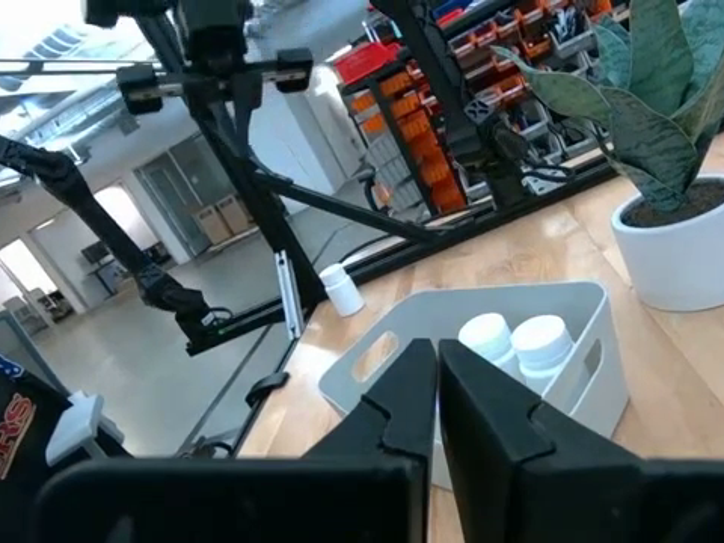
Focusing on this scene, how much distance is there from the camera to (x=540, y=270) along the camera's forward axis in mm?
557

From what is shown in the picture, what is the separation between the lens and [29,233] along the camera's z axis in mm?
4708

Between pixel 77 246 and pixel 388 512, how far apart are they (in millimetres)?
5543

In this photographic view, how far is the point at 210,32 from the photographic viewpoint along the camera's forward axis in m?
0.45

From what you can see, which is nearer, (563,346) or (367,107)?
(563,346)

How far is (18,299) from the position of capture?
462.7cm

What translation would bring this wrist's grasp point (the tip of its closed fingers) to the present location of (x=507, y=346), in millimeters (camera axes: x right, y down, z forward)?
(87, 34, 229)

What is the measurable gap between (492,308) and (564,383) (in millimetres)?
137

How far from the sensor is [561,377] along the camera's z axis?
10.38 inches

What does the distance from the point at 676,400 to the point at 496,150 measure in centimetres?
48.6

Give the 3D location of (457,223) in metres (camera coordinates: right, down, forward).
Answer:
(0.160, -0.079, 0.801)

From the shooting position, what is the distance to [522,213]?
74.7 centimetres

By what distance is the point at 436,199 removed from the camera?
11.160ft

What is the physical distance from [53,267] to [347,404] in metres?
5.24

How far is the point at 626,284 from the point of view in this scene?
0.44m

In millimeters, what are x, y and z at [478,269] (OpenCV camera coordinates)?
(159, -3, 651)

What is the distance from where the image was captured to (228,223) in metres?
5.10

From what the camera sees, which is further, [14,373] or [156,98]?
[14,373]

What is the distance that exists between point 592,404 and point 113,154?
214.13 inches

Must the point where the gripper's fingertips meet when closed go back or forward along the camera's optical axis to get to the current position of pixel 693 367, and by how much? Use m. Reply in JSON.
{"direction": "forward", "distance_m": 0.208}

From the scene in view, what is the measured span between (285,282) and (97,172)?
193.24 inches

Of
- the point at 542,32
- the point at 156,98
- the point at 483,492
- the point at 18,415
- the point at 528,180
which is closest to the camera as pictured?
the point at 483,492

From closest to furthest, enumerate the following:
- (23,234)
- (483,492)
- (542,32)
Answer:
1. (483,492)
2. (542,32)
3. (23,234)

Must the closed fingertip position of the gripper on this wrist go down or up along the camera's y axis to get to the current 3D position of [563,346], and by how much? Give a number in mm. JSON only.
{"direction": "down", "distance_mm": 28}

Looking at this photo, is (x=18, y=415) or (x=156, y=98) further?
(x=18, y=415)

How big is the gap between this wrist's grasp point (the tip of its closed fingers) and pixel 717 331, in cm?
33.0

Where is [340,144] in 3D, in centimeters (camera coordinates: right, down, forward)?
(-21.8, -131.9, 503.8)
